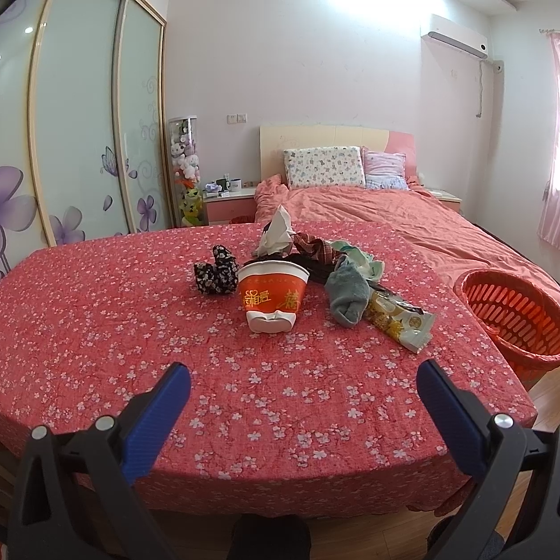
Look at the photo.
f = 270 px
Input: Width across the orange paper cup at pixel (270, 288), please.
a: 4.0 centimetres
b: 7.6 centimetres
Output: b: 7.6 centimetres
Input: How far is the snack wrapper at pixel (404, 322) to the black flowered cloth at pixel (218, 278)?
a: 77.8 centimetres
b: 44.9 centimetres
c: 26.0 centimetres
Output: c: 26.0 centimetres
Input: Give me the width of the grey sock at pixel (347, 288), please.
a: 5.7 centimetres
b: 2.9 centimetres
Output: a: 5.7 centimetres
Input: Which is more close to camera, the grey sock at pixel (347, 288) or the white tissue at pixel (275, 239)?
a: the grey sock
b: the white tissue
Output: a: the grey sock
